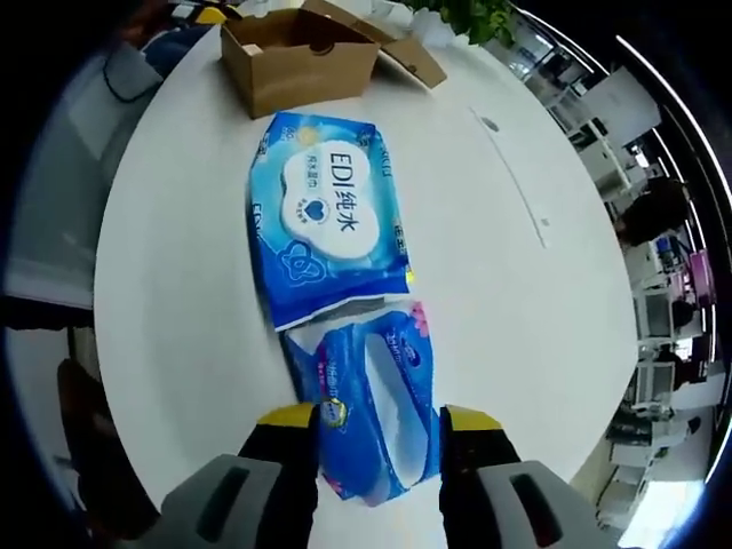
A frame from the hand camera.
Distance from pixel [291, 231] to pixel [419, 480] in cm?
approximately 18.8 centimeters
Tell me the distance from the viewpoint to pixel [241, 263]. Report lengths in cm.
approximately 17.1 centimeters
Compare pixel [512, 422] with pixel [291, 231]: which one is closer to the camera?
pixel [291, 231]
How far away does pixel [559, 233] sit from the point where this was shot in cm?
approximately 32.6 centimeters
